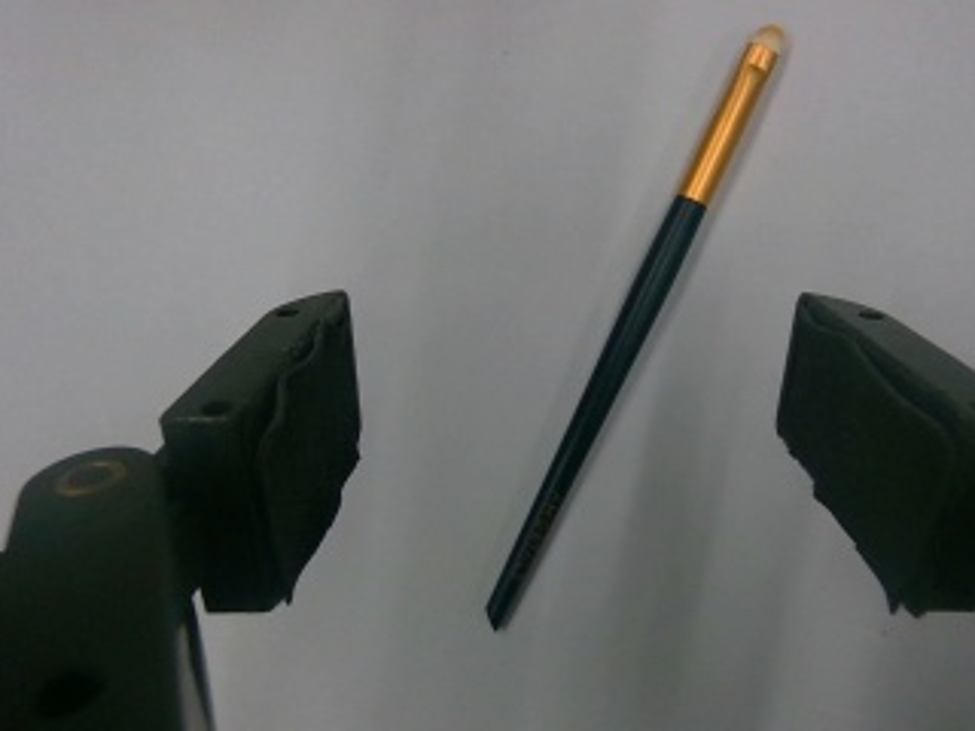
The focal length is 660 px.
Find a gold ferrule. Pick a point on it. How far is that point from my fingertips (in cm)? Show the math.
Where the fingertips would meet: pixel (586, 377), depth ≈ 11.2 cm
Gold ferrule: pixel (757, 62), depth ≈ 14.4 cm
Forward = object depth − fingertip depth = 14.4 − 11.2 = 3.2 cm
Right of the fingertips ≈ 4.0 cm
Down from the fingertips ≈ -6.8 cm
Straight-line distance = √(forward² + right² + down²) = √(3.2² + 4.0² + (-6.8)²) = 8.5 cm
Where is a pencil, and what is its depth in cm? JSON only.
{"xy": [650, 287], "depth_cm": 15.1}
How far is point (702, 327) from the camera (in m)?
0.151
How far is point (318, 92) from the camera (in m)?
0.174
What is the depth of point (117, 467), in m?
0.072
